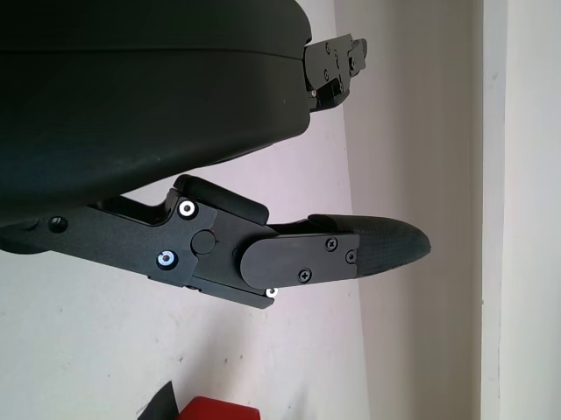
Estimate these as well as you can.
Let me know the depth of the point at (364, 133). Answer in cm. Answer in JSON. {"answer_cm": 50}
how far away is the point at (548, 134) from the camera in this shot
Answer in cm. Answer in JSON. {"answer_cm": 42}
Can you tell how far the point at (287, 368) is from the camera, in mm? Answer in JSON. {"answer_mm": 338}
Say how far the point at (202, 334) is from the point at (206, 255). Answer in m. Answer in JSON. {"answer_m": 0.17}
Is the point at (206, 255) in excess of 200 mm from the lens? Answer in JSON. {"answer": false}
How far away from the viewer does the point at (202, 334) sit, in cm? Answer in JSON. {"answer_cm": 23}
